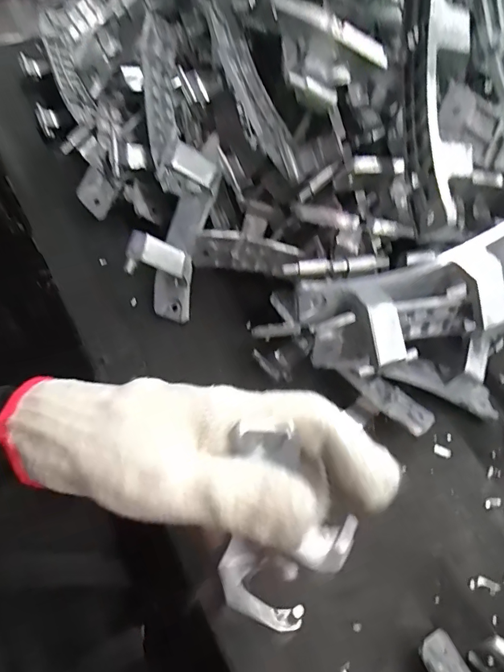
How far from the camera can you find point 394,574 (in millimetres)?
275

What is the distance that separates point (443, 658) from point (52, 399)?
0.868 ft

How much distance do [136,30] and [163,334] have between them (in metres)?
0.234

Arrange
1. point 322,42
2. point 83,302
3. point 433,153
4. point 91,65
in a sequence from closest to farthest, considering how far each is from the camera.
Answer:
1. point 433,153
2. point 322,42
3. point 91,65
4. point 83,302

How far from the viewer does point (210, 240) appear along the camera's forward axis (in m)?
0.354

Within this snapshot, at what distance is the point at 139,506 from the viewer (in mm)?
170

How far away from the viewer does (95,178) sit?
39.5cm

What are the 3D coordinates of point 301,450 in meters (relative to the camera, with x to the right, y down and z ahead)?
(0.022, 0.054, 0.195)

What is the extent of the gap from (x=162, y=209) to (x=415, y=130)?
218 millimetres

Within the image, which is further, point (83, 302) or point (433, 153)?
point (83, 302)

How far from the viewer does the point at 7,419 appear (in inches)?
7.61

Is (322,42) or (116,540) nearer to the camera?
(322,42)

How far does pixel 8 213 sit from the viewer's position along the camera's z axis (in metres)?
0.683

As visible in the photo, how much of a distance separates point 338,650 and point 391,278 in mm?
235

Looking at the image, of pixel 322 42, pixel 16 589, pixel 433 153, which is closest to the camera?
pixel 433 153

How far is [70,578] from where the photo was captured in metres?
0.338

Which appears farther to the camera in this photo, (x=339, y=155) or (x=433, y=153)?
(x=339, y=155)

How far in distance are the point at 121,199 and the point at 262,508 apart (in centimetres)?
34.6

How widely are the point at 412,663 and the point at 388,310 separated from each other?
0.220 m

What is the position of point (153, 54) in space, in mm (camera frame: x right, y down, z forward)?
(-80, -223, 387)

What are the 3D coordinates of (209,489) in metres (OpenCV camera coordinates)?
(-0.016, 0.061, 0.166)

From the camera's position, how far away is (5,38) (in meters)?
0.533

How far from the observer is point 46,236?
0.457 metres
